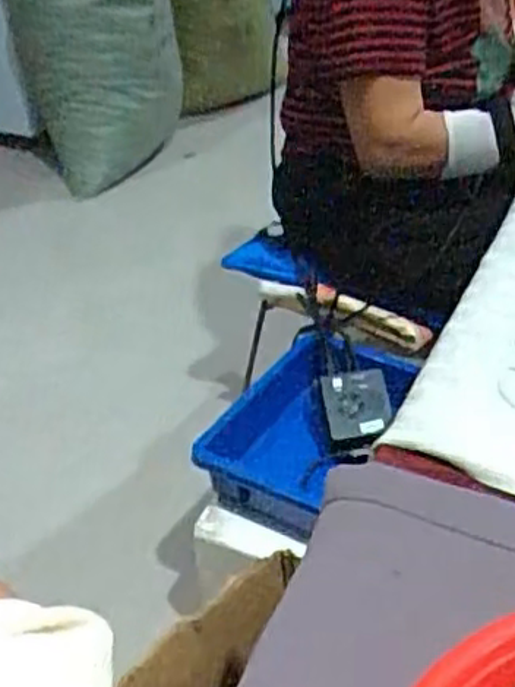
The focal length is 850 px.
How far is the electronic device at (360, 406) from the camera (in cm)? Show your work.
Edges: (352, 371), (365, 438)
Real span ≈ 7.5 cm
Span in the image = sqrt((365 - 352)^2 + (438 - 371)^2) = 68 px
Distance = focal length * real span / span in the image = 850 * 7.5 / 68 = 93.8 cm
